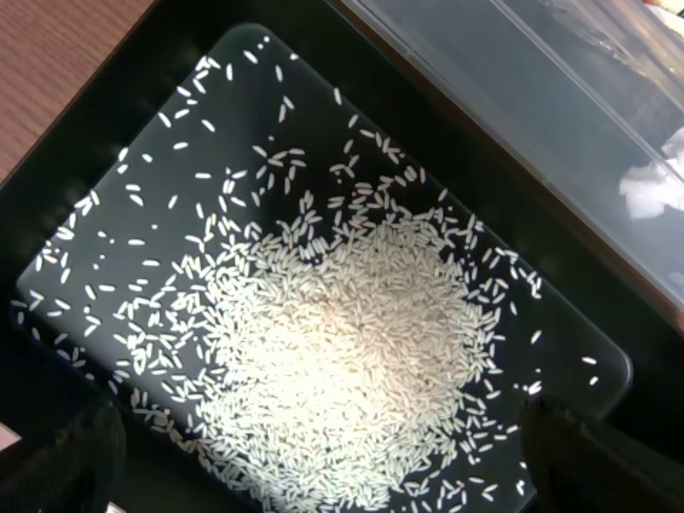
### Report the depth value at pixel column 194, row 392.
About 19.9 centimetres from the camera.

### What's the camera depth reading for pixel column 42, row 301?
Estimated at 18.9 centimetres.

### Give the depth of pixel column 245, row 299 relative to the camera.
Approximately 19.8 centimetres.

